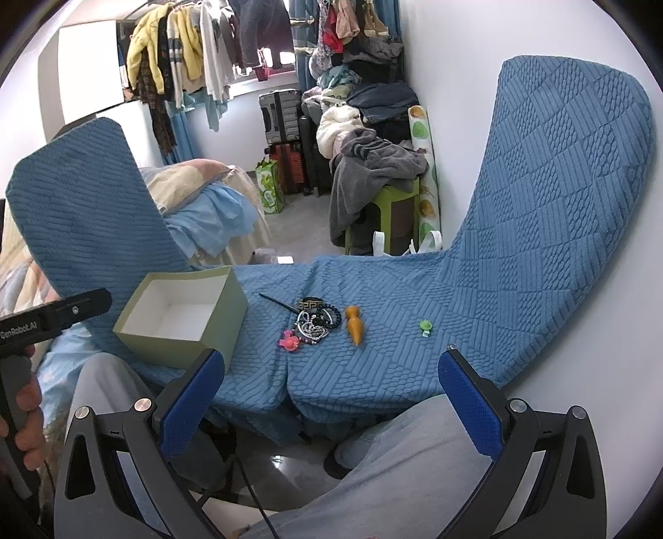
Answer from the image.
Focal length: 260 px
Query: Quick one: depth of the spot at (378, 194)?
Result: Estimated at 865 mm.
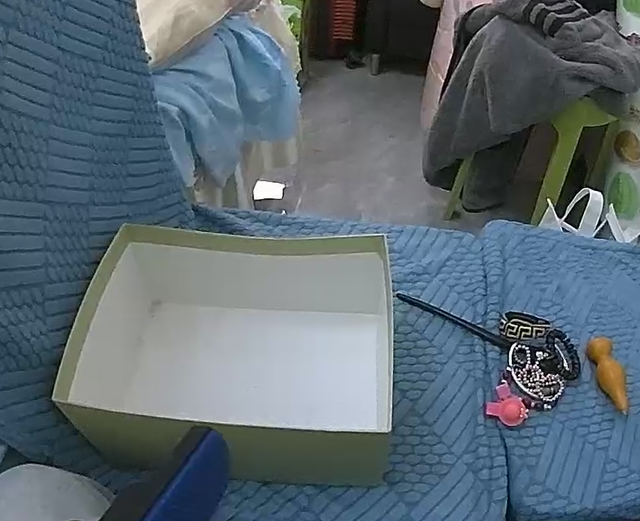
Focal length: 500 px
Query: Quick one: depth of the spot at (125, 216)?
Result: Estimated at 452 mm.
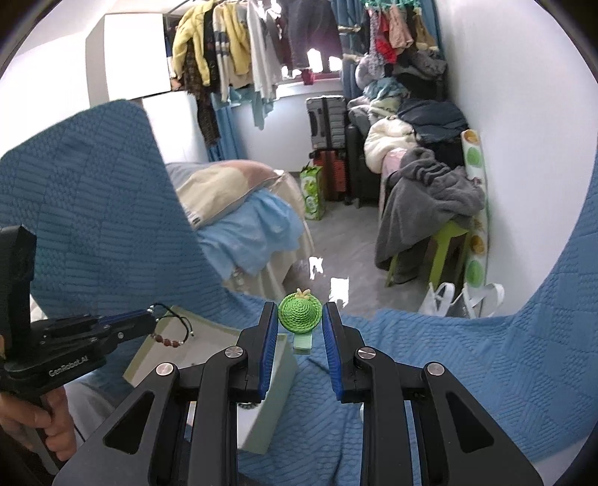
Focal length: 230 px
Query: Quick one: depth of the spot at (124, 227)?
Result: Estimated at 307 mm.
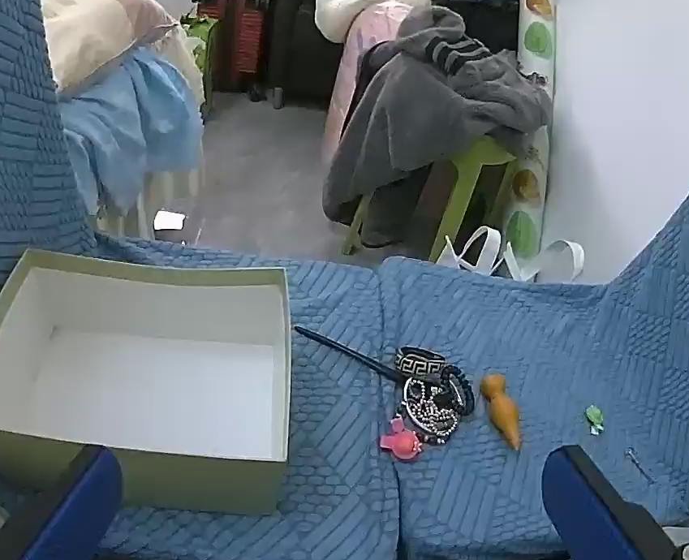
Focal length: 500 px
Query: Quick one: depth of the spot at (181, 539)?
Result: Estimated at 336 mm.
